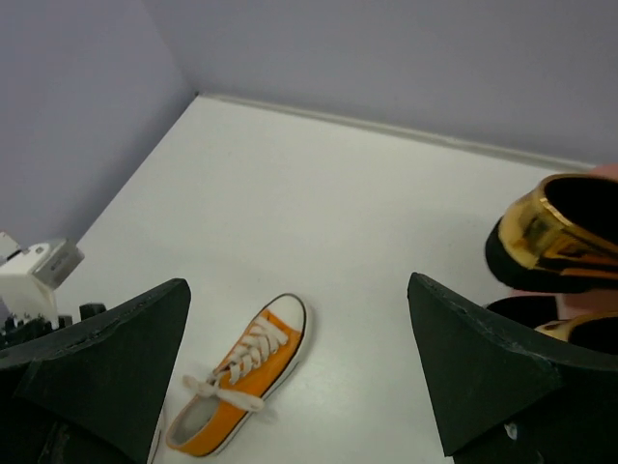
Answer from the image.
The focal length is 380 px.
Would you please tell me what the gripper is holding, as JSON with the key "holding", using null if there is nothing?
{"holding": null}

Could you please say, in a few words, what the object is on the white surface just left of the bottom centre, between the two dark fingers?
An orange sneaker with white laces

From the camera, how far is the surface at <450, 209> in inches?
24.5

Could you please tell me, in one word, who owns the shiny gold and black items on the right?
Unknown

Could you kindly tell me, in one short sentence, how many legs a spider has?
A spider has eight legs.

